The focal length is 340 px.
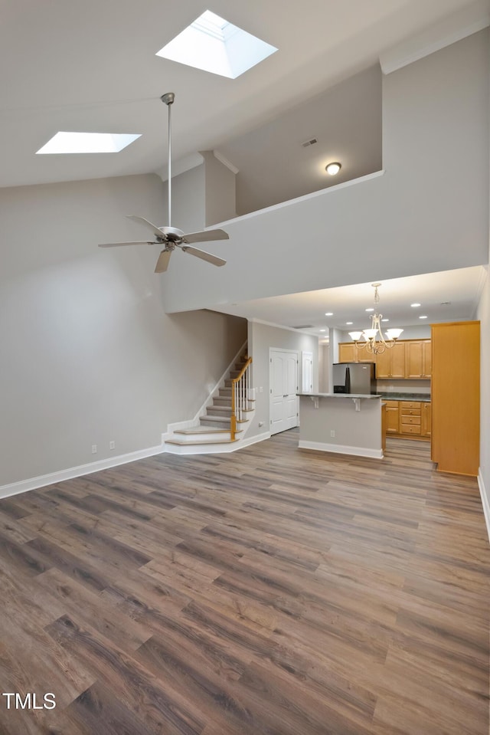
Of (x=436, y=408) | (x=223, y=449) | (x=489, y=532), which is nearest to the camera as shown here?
(x=489, y=532)

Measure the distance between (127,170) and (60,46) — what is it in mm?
3079

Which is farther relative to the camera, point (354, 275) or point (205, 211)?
point (205, 211)

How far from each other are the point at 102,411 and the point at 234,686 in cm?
437

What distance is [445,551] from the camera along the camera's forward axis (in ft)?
9.44

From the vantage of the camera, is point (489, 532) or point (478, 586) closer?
point (478, 586)

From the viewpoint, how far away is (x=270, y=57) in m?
3.30

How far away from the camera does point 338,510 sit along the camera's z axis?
12.1 feet

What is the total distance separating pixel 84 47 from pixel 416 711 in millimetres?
4409

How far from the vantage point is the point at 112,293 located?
5.45m

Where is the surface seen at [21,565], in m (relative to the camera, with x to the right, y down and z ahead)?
(-1.80, 1.59, 2.71)

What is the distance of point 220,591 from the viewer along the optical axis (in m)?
2.35

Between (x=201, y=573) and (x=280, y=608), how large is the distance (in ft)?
2.21

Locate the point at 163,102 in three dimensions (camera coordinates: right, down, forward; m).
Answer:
(-0.85, -2.75, 3.47)

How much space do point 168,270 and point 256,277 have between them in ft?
6.54

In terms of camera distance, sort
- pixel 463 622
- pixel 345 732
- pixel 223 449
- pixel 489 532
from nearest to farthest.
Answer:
pixel 345 732, pixel 463 622, pixel 489 532, pixel 223 449

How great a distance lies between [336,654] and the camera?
1828 millimetres

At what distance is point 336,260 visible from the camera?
4164mm

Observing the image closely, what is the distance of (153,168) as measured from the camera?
5.71 m

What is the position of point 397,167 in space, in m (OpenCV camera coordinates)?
(1.65, -2.16, 3.63)

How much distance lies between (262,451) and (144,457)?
214 cm

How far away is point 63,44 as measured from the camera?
2314 millimetres
